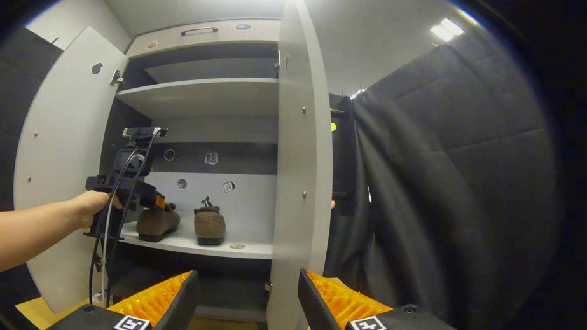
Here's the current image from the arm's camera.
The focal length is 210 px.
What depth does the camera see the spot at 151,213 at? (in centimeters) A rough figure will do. 38 cm
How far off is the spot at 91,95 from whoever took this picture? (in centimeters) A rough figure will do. 28 cm
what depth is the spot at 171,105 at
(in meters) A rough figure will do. 0.54 m
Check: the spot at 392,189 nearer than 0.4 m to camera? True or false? false
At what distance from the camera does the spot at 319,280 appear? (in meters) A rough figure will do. 0.12 m
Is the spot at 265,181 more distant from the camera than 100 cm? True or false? false
